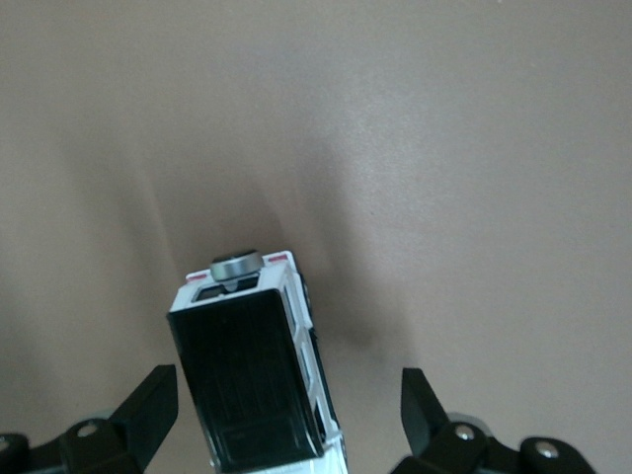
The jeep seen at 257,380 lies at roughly 13.4 cm from the camera.
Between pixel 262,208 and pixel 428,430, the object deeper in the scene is pixel 262,208.
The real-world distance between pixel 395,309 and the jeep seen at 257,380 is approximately 8.4 cm.
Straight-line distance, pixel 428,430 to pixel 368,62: 15.3 cm.
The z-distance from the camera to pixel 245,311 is 13.2 cm.
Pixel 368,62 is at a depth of 17.7 cm.
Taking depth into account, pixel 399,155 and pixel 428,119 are 2.1 cm apart.
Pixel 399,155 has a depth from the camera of 18.2 cm.
